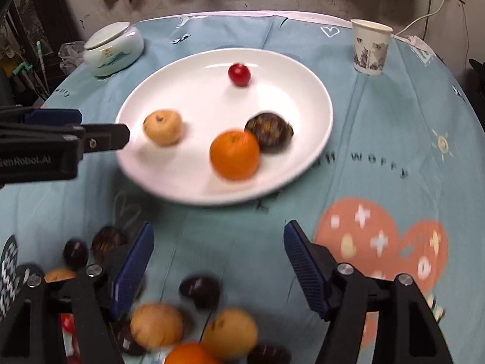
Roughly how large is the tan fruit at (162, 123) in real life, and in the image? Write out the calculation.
Real size: about 4.2 cm
Opposite edges: (162, 109), (162, 146)
Size in the image = 146 - 109 = 37 px
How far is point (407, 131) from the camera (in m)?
0.209
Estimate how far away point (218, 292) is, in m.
0.155
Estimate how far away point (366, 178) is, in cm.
19.3
